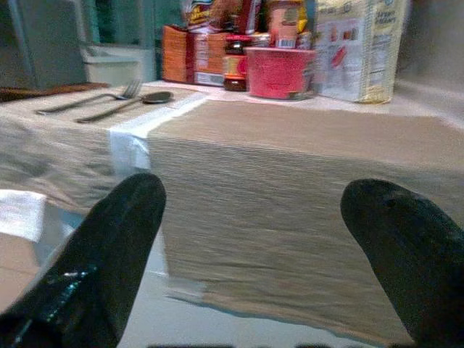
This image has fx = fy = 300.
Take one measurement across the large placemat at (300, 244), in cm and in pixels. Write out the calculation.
Actual size ≈ 25.5 cm
Endpoints: (294, 320), (311, 111)
Size in the image = sqrt((311 - 294)^2 + (320 - 111)^2) = 210 px
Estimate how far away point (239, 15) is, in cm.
61.1
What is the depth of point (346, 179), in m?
0.235
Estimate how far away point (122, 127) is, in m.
0.281
